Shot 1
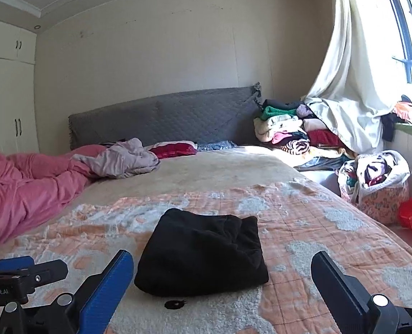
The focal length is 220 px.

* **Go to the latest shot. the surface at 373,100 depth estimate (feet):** 4.9
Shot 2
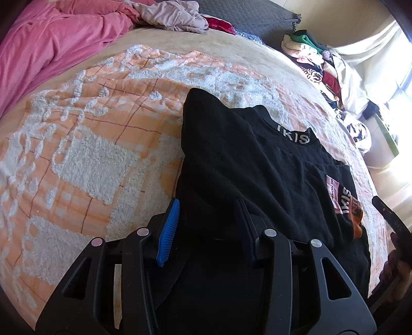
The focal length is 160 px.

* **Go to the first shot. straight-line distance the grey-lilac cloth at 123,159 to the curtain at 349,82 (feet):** 6.7
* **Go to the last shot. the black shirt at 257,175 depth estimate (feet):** 0.5
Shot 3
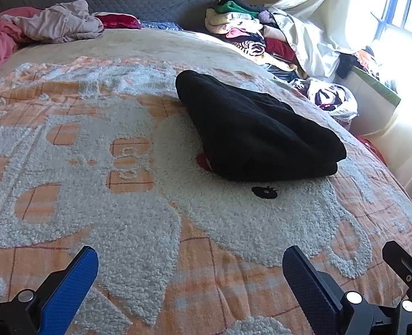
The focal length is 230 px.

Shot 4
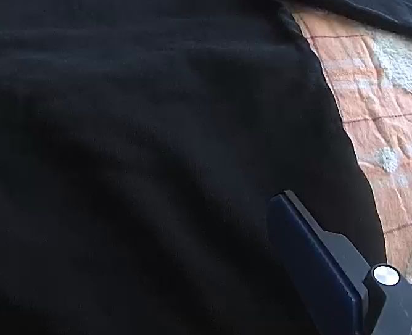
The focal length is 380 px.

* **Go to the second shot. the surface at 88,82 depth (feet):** 0.7
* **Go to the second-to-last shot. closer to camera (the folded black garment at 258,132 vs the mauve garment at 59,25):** folded black garment
